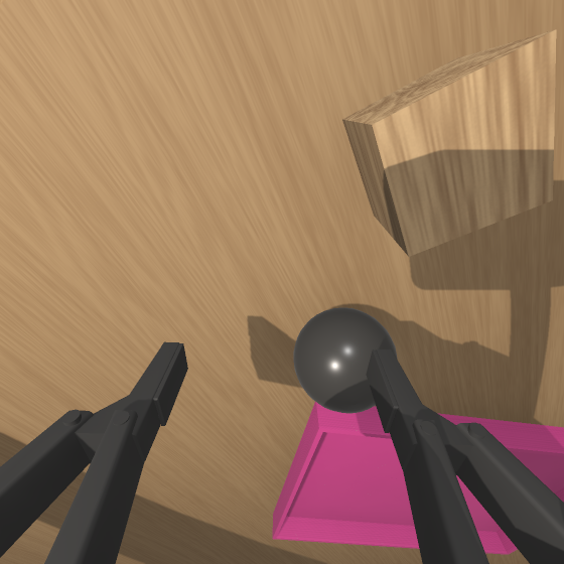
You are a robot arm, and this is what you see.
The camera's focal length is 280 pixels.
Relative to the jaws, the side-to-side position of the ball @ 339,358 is 2.9 centimetres right.
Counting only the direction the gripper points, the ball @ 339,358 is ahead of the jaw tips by 0.7 centimetres.
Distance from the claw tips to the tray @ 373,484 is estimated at 26.6 centimetres.
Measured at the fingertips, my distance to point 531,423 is 26.1 centimetres.
